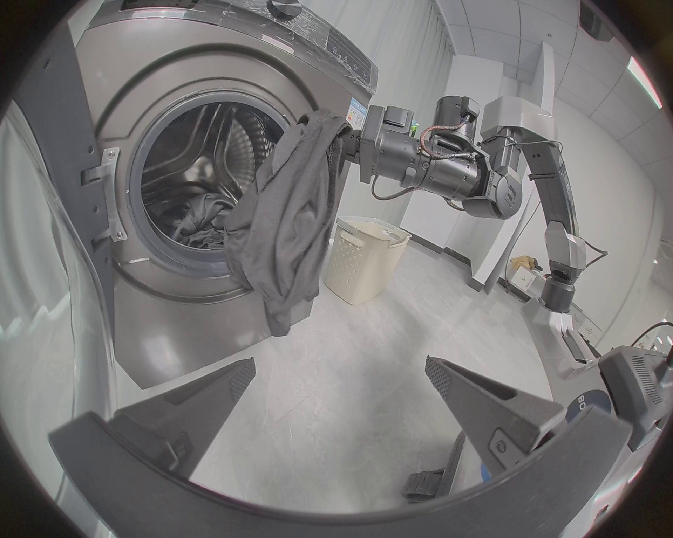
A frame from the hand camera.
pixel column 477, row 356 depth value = 29 inches
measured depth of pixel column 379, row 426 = 16 inches
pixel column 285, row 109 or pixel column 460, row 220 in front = pixel column 285, row 109
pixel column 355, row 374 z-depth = 21 inches
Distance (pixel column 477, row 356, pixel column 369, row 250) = 31 inches
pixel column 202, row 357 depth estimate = 15 inches
